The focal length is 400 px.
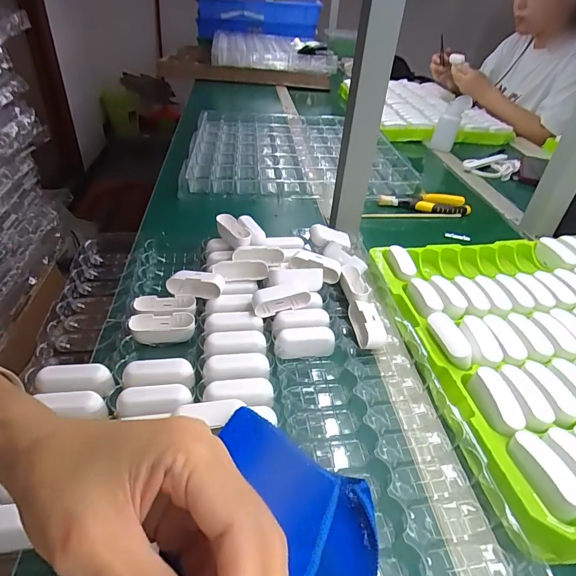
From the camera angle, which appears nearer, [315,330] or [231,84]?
[315,330]

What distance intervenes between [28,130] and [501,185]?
1051 mm

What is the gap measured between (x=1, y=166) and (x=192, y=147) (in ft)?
1.23

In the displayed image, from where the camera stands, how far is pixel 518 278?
523 millimetres

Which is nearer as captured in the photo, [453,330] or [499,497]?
[499,497]

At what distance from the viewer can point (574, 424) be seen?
0.36 meters

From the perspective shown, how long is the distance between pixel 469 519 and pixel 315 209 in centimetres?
54.9

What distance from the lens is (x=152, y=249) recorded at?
0.54 m

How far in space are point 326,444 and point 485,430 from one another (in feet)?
0.46

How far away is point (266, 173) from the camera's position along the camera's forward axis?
815 millimetres

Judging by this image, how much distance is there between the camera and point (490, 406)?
368mm

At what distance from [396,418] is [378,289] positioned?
0.572 ft

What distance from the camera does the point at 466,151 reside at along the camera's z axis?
3.533ft

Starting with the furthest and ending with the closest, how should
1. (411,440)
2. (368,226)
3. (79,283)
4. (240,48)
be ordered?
(240,48) > (368,226) > (79,283) > (411,440)

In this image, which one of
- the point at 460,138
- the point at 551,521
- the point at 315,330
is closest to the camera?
the point at 551,521

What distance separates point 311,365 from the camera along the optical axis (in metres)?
0.43

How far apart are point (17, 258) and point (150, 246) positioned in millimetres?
569

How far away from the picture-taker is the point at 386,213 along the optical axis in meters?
0.74

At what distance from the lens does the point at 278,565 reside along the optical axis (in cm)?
14.9

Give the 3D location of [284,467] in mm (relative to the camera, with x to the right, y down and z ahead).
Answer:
(-2, 128, 286)

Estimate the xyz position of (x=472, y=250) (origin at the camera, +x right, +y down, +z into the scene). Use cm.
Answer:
(27.3, -5.5, 59.0)

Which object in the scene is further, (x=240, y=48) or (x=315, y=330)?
(x=240, y=48)

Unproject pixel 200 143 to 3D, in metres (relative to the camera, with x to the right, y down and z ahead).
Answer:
(-0.201, -0.334, 0.923)
